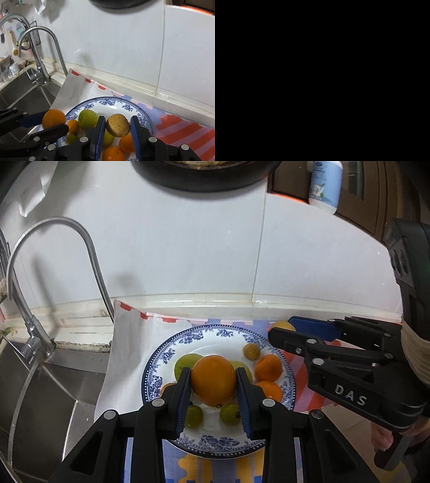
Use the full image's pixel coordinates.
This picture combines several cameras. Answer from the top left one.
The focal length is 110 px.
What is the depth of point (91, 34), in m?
0.275
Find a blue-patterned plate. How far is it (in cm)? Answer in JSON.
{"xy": [141, 112], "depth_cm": 26.2}
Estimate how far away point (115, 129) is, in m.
0.116
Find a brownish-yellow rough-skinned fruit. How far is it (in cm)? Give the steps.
Location: (118, 125)
Edge pixels: (109, 133), (126, 118)
Apparent span = sqrt((126 - 109)^2 + (133 - 118)^2) = 23 px
Actual span ≈ 2.6 cm
Depth = focal length * actual span / apparent span = 110 * 2.6 / 23 = 12.4 cm
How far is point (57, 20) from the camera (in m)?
0.312
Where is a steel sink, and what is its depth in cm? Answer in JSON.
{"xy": [23, 95], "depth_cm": 40.5}
